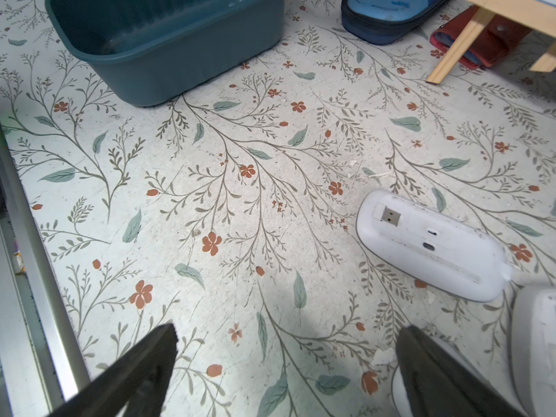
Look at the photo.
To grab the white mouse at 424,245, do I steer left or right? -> My answer: right.
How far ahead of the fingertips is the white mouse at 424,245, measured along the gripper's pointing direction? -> Estimated 8.3 centimetres.
